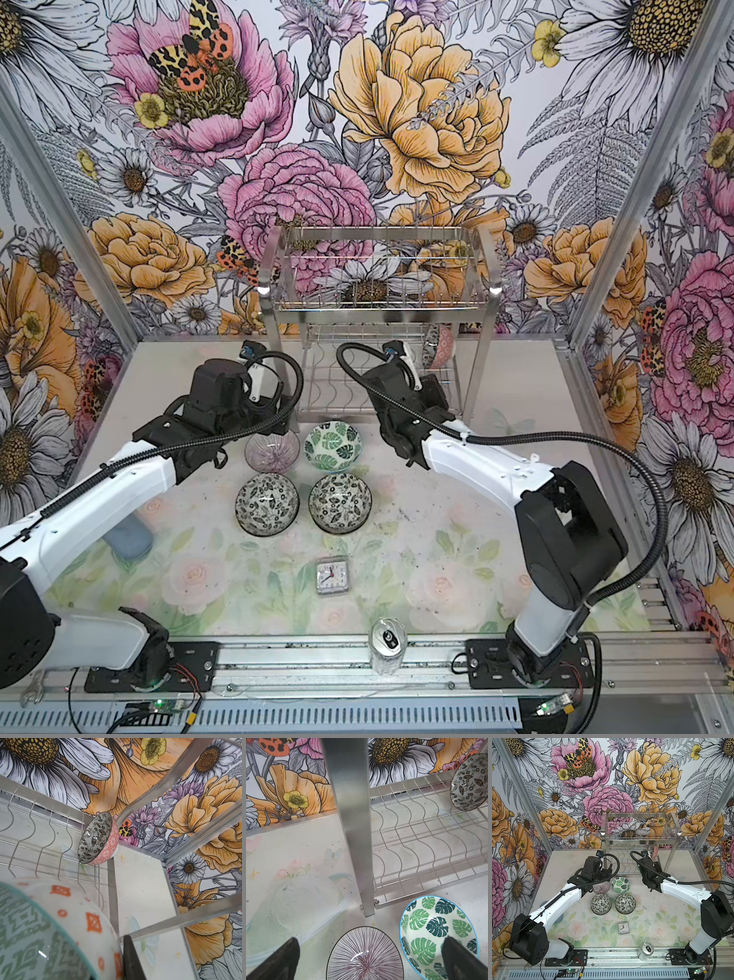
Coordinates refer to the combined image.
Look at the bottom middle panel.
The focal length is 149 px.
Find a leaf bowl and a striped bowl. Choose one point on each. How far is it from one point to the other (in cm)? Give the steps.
Leaf bowl: pixel (438, 941), depth ≈ 27.4 cm
Striped bowl: pixel (364, 964), depth ≈ 25.9 cm
Difference across the image ≈ 13.8 cm
Depth difference = 27.4 - 25.9 = 1.5 cm
Distance = √(difference across the image² + depth difference²) = √(13.8² + 1.5²) = 13.9 cm
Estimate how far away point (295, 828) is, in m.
0.426
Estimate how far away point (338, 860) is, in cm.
37.4
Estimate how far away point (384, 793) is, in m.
0.422
